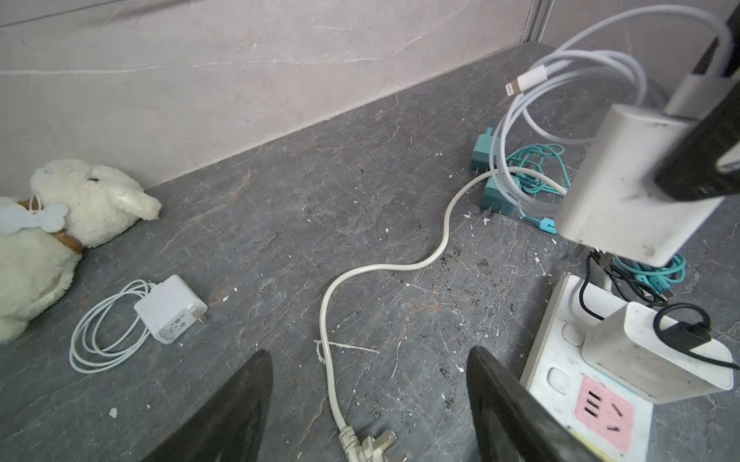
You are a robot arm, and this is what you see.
If the photo is rotated 90 degrees clockwise, which ends up farther right: the power strip at [599, 409] or the white charger block at [170, 307]?
[A] the white charger block [B] the power strip
[A] the white charger block
To have a horizontal scan of the image reach the power strip at [599, 409] before the white charger block at [170, 307], should it begin at the right or left edge?
[A] left [B] right
[B] right
Would 'it's to the left of the power strip at [599, 409]' be a correct hint for locating the white charger block at [170, 307] in this photo?
[A] no [B] yes
[B] yes
